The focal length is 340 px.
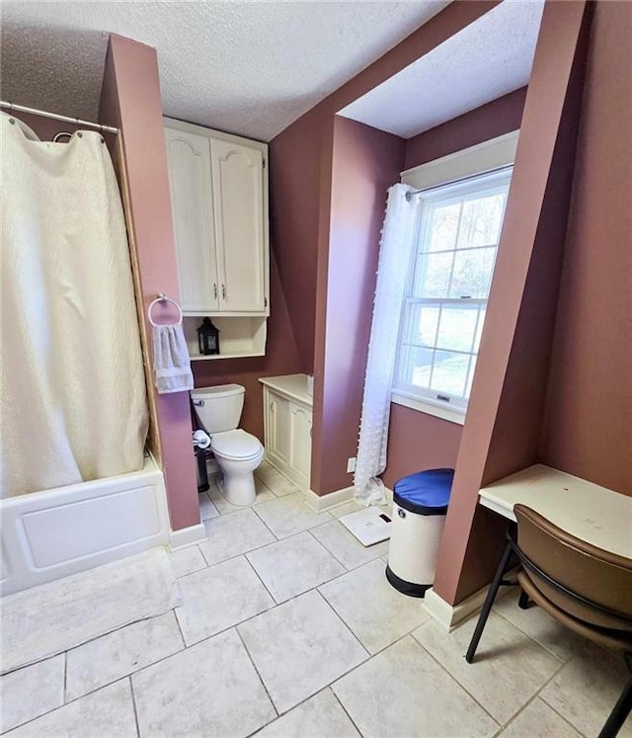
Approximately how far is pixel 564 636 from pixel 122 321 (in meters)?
2.52

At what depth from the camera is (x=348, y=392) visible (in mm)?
2207

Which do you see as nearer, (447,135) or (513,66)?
(513,66)

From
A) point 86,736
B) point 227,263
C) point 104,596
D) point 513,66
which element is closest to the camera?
point 86,736

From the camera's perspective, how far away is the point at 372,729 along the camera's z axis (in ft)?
3.71

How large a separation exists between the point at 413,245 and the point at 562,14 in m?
1.11

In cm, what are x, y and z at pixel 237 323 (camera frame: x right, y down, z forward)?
(-64, -37, 275)

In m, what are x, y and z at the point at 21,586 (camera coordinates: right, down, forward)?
(-1.42, 1.04, 1.62)

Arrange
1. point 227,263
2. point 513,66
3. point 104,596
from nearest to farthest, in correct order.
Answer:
1. point 513,66
2. point 104,596
3. point 227,263

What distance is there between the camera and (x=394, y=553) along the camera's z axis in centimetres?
170

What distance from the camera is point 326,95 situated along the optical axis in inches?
70.1

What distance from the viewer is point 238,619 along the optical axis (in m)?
1.50

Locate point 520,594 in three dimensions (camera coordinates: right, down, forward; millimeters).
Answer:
(1020, 1121, 1677)

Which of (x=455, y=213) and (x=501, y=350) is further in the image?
(x=455, y=213)

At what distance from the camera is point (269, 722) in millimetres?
1141

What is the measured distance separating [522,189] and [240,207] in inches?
69.3

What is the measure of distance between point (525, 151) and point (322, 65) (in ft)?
3.40

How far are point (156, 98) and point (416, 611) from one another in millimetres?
2608

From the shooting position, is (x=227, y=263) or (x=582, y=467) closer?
(x=582, y=467)

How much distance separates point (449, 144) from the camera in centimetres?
181

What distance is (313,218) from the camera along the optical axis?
84.5 inches

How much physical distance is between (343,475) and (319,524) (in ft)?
1.17

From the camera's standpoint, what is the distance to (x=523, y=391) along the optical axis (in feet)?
4.33
